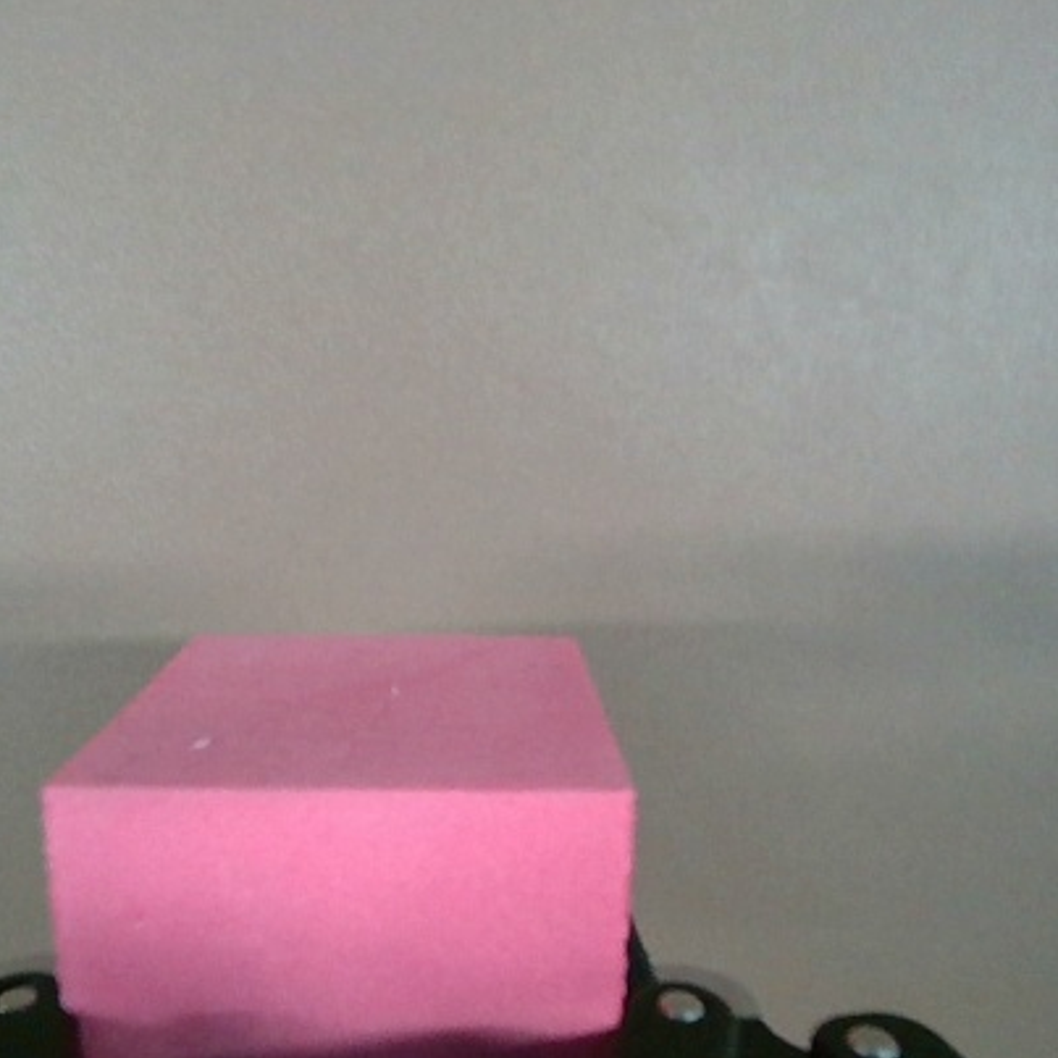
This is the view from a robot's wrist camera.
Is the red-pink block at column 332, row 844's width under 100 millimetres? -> yep
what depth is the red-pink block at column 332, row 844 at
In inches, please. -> 4.0 inches
